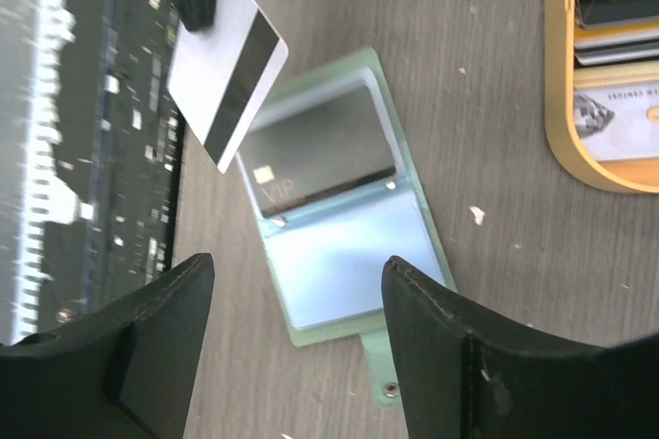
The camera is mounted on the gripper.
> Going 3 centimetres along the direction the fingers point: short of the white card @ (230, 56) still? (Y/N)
Y
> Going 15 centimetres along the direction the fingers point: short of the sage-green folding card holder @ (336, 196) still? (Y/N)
N
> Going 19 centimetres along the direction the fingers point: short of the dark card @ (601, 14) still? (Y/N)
N
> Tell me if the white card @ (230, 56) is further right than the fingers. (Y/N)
N
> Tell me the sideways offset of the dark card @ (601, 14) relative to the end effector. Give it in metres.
right: 0.143 metres
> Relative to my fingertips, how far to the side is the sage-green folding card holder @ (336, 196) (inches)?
right: 0.9 inches
